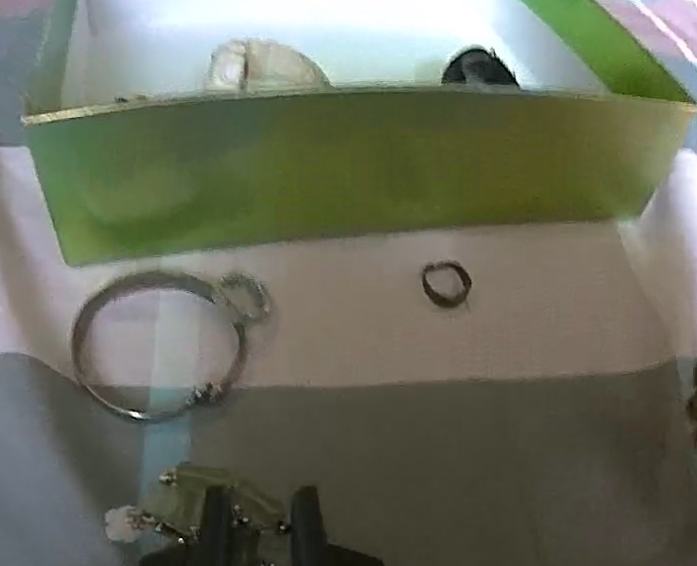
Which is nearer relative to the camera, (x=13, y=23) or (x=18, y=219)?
(x=18, y=219)

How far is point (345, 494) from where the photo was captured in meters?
0.18

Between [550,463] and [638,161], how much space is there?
5.71 inches

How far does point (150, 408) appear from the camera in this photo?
190 mm

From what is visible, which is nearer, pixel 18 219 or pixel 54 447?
pixel 54 447

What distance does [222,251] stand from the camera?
9.28 inches

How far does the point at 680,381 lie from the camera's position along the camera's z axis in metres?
0.23

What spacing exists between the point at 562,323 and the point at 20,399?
20.6 centimetres

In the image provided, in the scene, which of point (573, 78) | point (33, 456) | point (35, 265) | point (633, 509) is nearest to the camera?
point (33, 456)

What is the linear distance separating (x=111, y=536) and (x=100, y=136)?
0.406 ft

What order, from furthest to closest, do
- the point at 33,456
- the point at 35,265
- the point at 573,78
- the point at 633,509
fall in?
the point at 573,78, the point at 35,265, the point at 633,509, the point at 33,456

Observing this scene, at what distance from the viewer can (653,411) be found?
21.8cm

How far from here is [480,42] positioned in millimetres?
385

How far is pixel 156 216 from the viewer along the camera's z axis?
213mm

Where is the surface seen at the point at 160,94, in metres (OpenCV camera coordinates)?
(-0.095, -0.101, 0.299)

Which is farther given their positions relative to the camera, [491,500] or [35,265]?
[35,265]

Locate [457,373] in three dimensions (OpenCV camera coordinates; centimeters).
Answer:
(4.0, 3.2, 21.7)

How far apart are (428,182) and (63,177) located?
0.441ft

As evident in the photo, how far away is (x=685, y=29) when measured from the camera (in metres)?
0.50

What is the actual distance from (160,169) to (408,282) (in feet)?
0.34

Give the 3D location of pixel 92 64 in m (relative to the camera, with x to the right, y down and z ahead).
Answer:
(-0.139, -0.127, 0.308)

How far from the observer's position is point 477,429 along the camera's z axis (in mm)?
203

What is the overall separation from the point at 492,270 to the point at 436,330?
0.04 m
